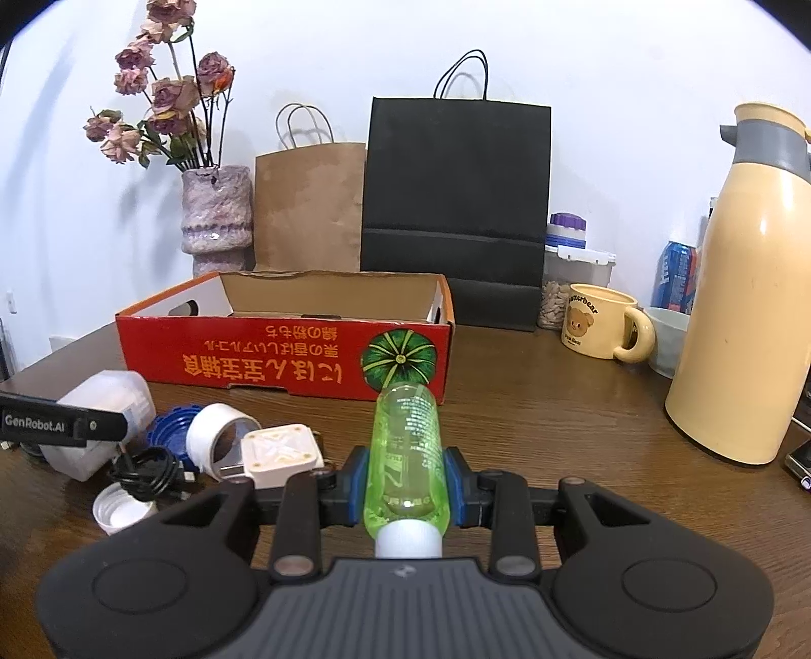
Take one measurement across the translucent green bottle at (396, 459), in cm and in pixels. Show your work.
Actual size ≈ 2.5 cm
Edge pixels: (369, 461), (442, 457)
Apparent size = √((442 - 369)² + (461 - 457)²) = 73 px
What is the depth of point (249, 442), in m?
0.194
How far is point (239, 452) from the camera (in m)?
0.207
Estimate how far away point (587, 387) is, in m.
0.350
